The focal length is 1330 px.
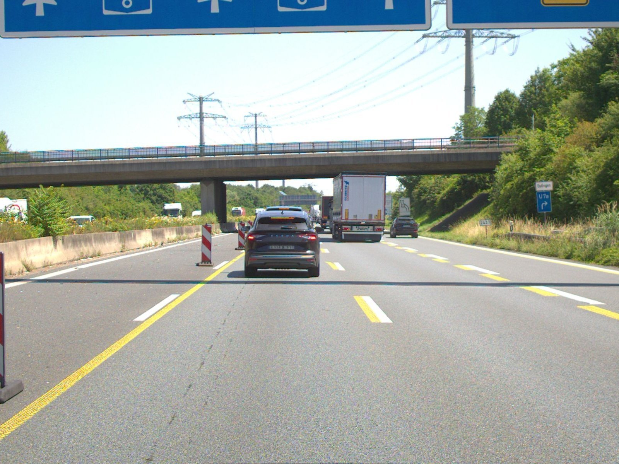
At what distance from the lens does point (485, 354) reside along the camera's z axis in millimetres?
14413

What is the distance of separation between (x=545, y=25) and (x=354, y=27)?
411 cm

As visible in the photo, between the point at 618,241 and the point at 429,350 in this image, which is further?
the point at 618,241

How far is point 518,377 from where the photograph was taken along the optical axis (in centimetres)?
1246

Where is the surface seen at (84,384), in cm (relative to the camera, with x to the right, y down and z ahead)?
(-200, 134, 1174)

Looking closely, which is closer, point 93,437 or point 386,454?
point 386,454

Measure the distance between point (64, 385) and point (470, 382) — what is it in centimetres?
360

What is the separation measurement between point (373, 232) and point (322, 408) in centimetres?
6503

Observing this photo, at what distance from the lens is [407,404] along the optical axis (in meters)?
10.6

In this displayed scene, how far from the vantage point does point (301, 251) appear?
30890 millimetres

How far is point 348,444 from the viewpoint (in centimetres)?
880

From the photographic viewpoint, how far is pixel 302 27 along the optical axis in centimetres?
2847

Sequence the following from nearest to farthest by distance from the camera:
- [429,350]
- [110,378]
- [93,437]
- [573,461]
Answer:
[573,461] < [93,437] < [110,378] < [429,350]

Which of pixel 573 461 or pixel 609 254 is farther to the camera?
pixel 609 254

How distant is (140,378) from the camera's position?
12295 mm

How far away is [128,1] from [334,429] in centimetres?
2051

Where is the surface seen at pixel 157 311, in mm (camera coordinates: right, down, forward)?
(-2344, 1219, 20387)

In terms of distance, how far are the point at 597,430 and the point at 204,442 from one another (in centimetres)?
284

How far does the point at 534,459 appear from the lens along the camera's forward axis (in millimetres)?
8343

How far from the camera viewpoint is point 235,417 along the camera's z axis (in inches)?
391

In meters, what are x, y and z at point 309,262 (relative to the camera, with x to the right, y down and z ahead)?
(0.00, 0.71, 31.02)

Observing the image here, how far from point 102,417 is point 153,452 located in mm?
1627

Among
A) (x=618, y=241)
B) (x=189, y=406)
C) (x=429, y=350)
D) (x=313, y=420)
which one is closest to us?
(x=313, y=420)
